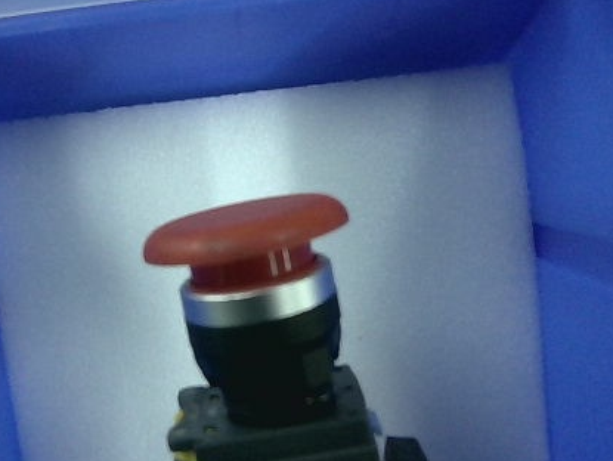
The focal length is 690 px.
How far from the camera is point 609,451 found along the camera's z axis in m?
0.199

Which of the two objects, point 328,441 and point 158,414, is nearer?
point 328,441

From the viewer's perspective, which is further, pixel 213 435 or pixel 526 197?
pixel 526 197

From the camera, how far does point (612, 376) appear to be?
0.633 ft

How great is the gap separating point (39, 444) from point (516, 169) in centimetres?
17.9

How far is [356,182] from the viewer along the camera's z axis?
0.728 feet

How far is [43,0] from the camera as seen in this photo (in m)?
0.171

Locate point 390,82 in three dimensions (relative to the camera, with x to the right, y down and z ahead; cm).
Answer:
(2.6, -4.7, 22.0)

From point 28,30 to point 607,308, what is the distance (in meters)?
0.168

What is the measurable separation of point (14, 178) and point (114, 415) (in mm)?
84

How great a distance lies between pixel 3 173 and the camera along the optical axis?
8.24 inches

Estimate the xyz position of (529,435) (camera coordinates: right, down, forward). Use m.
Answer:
(0.074, 0.068, 0.235)

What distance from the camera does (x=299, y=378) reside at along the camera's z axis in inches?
5.22

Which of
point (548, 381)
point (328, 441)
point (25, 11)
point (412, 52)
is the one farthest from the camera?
point (548, 381)

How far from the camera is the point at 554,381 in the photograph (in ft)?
0.744

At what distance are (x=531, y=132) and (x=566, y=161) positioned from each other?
0.83 inches

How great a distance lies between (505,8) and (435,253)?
7.7cm

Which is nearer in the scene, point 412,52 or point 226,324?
point 226,324

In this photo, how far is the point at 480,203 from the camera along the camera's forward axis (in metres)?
0.226

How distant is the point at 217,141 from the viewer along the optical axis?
0.711 ft

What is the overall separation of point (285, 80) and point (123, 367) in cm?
10.6

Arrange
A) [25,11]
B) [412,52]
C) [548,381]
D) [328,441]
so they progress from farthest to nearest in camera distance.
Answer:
[548,381]
[412,52]
[25,11]
[328,441]

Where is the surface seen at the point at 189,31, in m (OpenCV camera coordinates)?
(-0.031, -0.053, 0.183)
